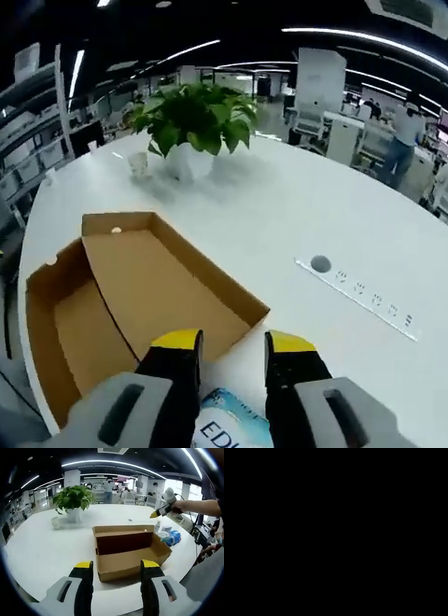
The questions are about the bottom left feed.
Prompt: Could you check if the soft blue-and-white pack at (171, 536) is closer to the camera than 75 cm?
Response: Yep.

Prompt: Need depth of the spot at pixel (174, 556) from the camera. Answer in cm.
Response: 31.5

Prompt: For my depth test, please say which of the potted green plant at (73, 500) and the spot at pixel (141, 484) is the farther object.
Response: spot at pixel (141, 484)

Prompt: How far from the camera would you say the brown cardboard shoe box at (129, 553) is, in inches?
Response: 13.4

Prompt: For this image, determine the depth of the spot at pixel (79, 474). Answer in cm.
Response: 387.6

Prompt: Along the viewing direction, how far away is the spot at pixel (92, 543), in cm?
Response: 37.5

